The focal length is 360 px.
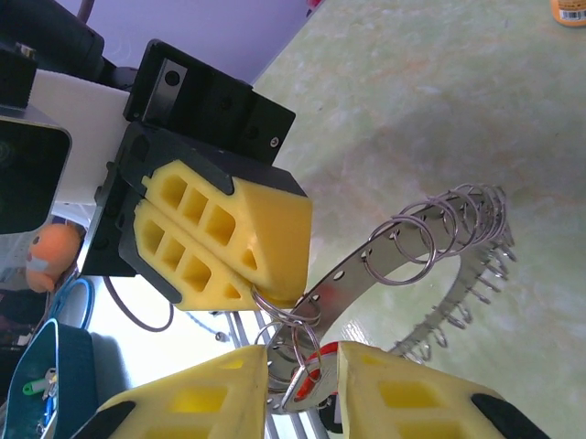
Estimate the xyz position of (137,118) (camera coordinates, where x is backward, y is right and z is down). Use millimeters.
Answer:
(-146, -65, -42)

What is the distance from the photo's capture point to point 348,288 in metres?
0.12

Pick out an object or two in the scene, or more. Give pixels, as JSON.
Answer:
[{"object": "keyring", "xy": [352, 274]}]

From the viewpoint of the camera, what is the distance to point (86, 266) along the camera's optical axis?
0.15m

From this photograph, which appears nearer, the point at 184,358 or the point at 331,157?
the point at 331,157

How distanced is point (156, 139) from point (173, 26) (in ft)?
1.86

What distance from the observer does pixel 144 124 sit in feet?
0.45

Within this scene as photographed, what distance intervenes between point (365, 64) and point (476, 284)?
301mm

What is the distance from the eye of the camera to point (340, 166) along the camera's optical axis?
1.327ft

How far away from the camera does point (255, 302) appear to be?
10.6cm

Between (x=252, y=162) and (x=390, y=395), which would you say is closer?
(x=390, y=395)

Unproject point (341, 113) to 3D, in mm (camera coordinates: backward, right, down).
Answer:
(-436, 56, -130)

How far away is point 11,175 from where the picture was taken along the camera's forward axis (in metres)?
0.12

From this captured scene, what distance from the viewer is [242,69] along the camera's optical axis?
0.67m

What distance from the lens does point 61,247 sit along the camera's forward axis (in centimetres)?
76.4

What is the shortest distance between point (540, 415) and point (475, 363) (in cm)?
4.4

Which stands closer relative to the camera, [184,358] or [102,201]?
[102,201]

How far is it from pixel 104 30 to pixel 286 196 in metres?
0.60
